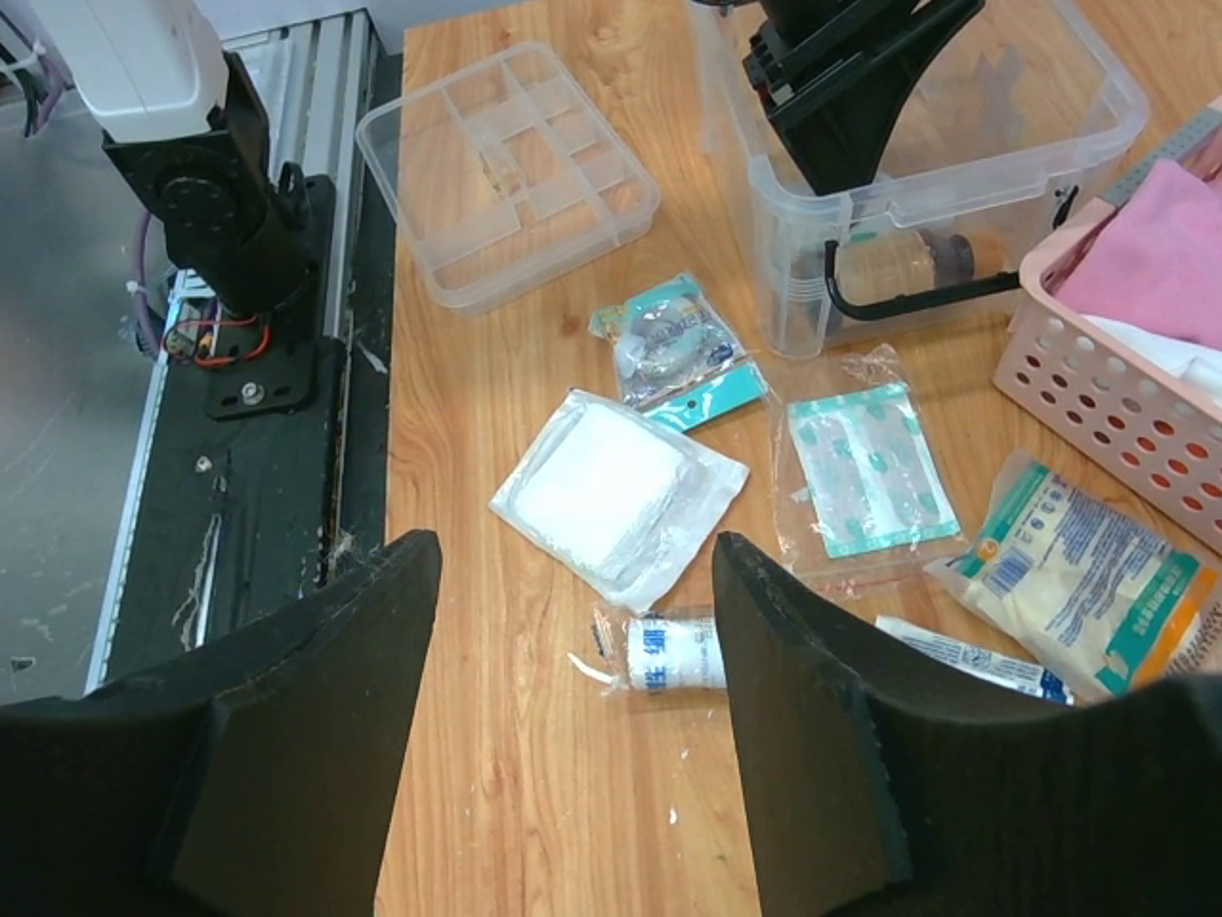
The white gauze packet located at column 613, row 491 width? 10.7 centimeters
For the log: distance between the white gauze packet located at column 613, row 491 and the pink basket located at column 1131, row 415? 23.7 centimeters
